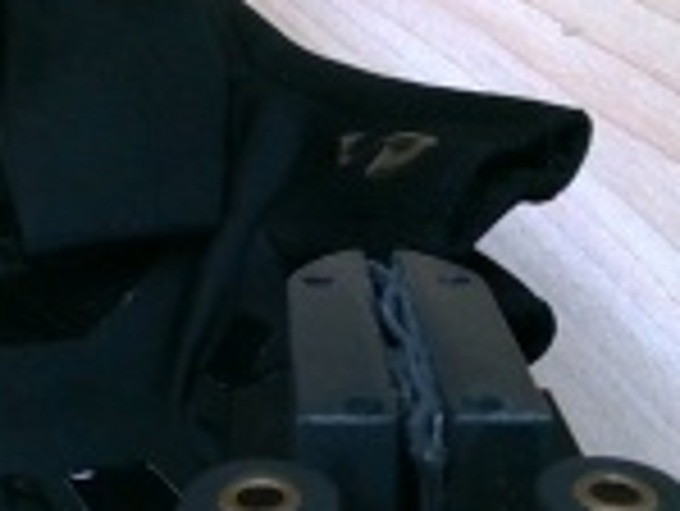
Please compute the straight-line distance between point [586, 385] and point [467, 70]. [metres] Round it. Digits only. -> 0.08
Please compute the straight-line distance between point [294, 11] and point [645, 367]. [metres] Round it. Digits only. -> 0.11
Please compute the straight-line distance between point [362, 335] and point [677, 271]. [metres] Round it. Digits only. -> 0.13
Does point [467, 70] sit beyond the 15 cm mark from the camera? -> yes
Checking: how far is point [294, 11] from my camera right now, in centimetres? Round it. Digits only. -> 24
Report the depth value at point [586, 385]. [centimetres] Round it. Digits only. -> 19
